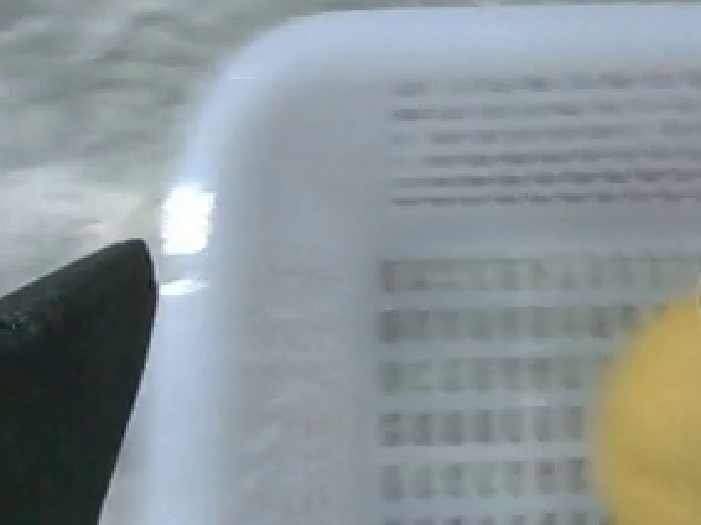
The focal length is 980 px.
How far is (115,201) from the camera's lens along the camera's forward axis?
0.32 m

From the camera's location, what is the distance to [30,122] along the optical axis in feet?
1.07

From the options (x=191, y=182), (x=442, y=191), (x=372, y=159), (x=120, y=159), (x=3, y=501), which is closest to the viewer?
(x=3, y=501)

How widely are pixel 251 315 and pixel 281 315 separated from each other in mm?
22

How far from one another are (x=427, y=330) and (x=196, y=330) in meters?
0.12

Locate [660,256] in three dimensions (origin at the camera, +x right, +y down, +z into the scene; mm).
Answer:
(103, -2, 316)

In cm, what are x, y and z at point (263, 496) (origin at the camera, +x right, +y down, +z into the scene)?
(-1.9, 5.3, 23.5)

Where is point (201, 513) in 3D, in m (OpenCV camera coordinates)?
(-0.030, 0.051, 0.210)

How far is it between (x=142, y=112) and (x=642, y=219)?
0.17 m

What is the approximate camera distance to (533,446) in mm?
309

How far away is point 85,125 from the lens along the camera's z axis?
1.071ft

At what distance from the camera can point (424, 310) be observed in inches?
12.38

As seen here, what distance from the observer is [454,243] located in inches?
12.42

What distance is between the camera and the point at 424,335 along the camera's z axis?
12.34 inches

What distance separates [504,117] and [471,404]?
0.10m

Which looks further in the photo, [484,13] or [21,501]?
[484,13]

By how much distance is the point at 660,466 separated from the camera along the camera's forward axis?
0.26 meters

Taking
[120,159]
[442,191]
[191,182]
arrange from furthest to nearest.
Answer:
[120,159], [442,191], [191,182]

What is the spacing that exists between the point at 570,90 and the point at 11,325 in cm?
15.8

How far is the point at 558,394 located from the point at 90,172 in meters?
0.17

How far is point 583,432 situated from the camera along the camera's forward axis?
309 millimetres

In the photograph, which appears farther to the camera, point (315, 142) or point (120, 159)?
point (120, 159)
